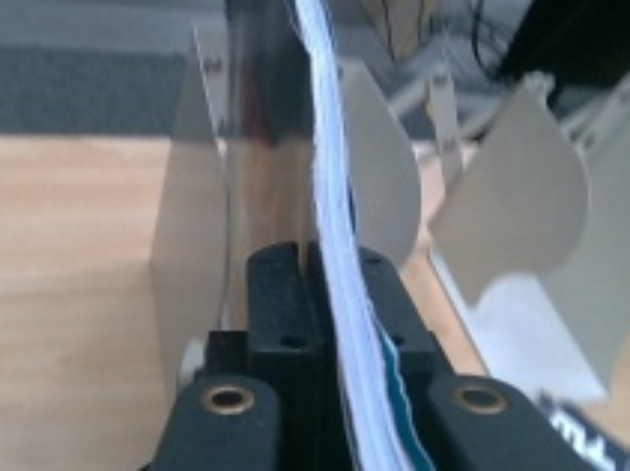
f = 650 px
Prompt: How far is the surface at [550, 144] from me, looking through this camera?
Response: 14.9 in

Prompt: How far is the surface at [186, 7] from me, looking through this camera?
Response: 68.8 in

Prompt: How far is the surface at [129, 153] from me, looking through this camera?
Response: 18.4 in

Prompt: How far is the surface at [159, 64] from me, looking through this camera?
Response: 61.5 in

